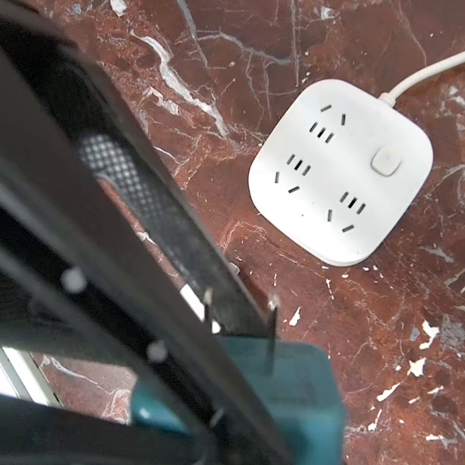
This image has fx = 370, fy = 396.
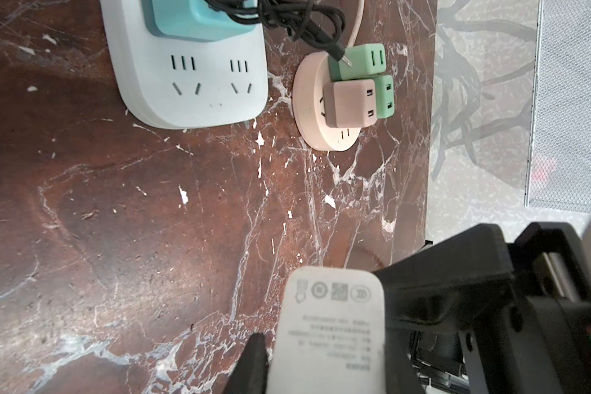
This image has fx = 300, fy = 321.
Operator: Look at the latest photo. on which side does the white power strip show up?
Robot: left
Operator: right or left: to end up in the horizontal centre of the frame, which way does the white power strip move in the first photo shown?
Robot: left
